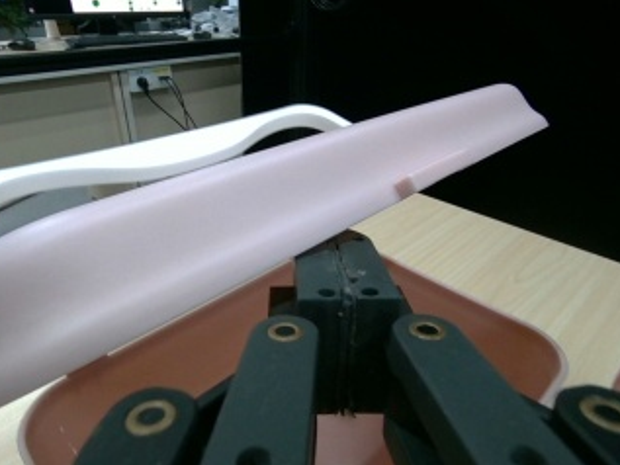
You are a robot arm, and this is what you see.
Check: the open box seen at (486, 321) nearer than 4 in to camera?
=> No.
Find the depth of the spot at pixel (421, 401). Tell me briefly.
=> In this image, the depth of the spot at pixel (421, 401) is roughly 2.4 in.
Check if the spot at pixel (202, 223) is closer to camera than the spot at pixel (135, 104).
=> Yes.
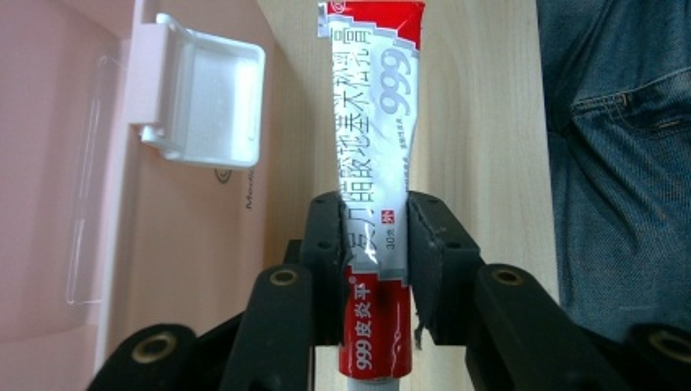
Check: the tube seen at (375, 188) nearer than 6 in to camera?
=> Yes.
Find the depth of the spot at pixel (579, 92). Tell me briefly.
=> In this image, the depth of the spot at pixel (579, 92) is roughly 10.4 in.
Check if the spot at pixel (33, 243) is closer to camera than the spot at pixel (409, 15).
=> No.
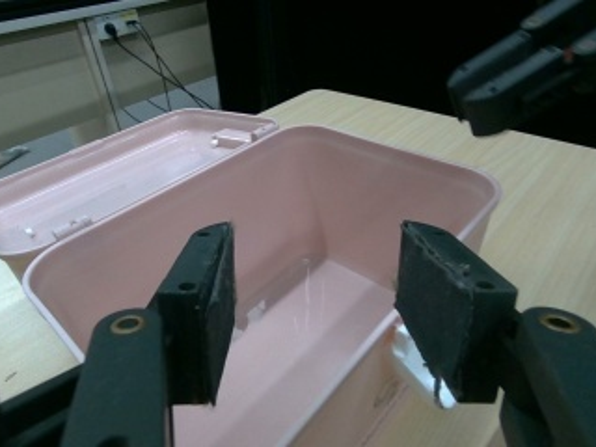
Check: the spot at pixel (239, 172) nearer than 6 in to camera?
=> No.
Find the depth of the spot at pixel (423, 246). Tell me briefly.
=> In this image, the depth of the spot at pixel (423, 246) is roughly 3.3 in.
Check if the spot at pixel (144, 67) is closer to camera than the box seen at (328, 280).
=> No.
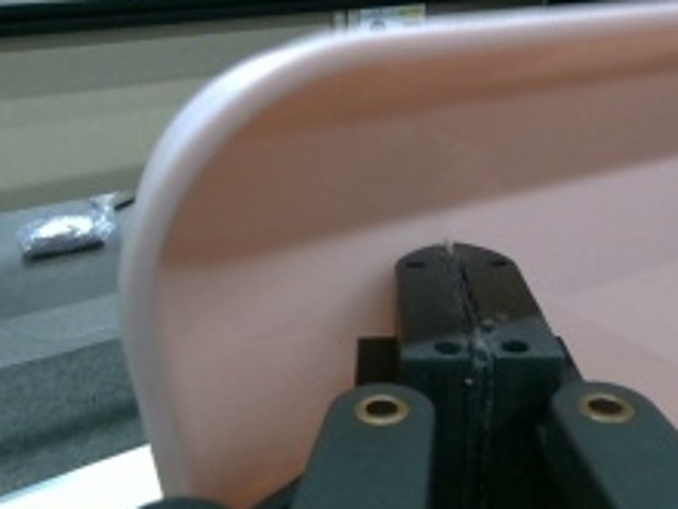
Check: the spot at pixel (93, 282) nearer than 30 in to camera?
=> No.
Find the depth of the spot at pixel (72, 263). Tell me briefly.
=> In this image, the depth of the spot at pixel (72, 263) is roughly 73.6 in.
Check if the spot at pixel (72, 504) is closer to camera than the spot at pixel (183, 10).
=> Yes.
